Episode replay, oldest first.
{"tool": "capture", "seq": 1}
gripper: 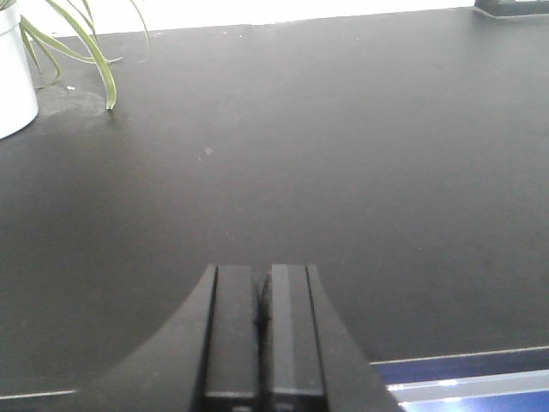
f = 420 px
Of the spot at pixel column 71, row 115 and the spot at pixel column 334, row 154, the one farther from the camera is the spot at pixel column 71, row 115.
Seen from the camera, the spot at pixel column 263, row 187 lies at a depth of 38.4 cm.
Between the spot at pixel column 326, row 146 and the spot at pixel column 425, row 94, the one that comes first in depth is the spot at pixel column 326, row 146.
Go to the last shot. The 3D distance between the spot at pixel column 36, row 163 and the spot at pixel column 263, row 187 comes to 24.2 cm.
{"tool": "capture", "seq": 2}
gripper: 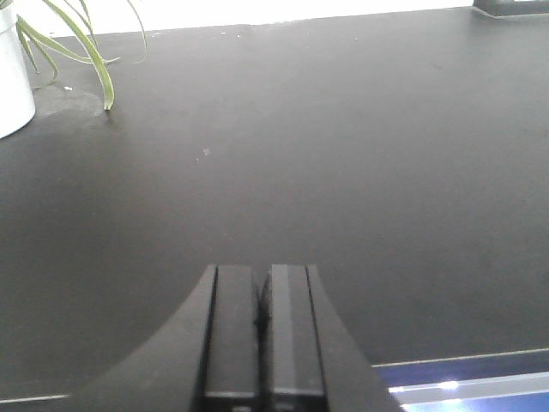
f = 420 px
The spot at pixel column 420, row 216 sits 33.7 cm from the camera.
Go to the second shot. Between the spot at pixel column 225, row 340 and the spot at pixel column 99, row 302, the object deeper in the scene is the spot at pixel column 99, row 302.
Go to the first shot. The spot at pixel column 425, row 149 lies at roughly 41.8 cm from the camera.
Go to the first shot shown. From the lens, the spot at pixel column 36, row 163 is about 44.0 cm away.
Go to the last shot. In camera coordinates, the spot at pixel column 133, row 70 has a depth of 65.7 cm.
